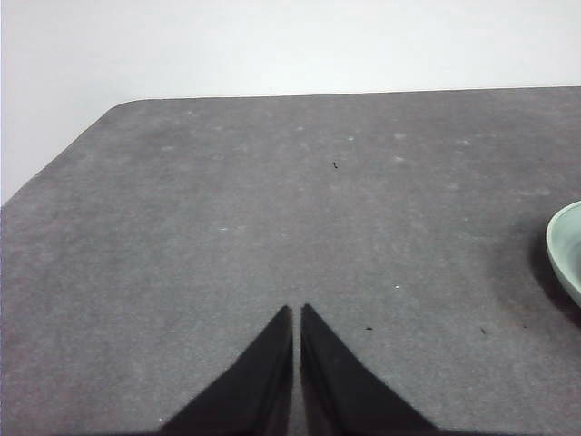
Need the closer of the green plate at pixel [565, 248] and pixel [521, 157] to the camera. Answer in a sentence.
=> Between the green plate at pixel [565, 248] and pixel [521, 157], the lens is nearest to the green plate at pixel [565, 248].
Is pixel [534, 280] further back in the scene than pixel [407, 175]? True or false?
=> false
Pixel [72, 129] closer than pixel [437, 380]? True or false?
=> false
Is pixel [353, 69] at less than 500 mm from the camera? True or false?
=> false
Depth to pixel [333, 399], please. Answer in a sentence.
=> Seen from the camera, pixel [333, 399] lies at a depth of 75 mm.
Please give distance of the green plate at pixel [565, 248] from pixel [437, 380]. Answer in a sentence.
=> The actual distance between the green plate at pixel [565, 248] and pixel [437, 380] is close to 164 mm.
